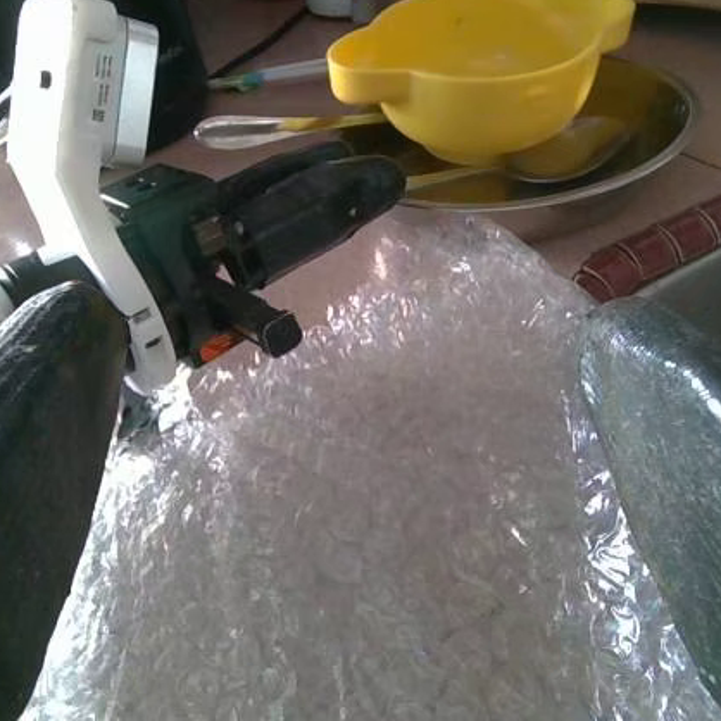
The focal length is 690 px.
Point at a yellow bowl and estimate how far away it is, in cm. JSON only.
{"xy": [523, 35], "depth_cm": 32.7}
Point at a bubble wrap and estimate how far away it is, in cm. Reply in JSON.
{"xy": [363, 526], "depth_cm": 16.8}
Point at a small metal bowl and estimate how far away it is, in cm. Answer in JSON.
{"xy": [654, 100], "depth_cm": 30.7}
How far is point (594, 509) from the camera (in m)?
0.150
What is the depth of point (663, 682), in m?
0.122
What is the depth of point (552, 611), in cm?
13.8
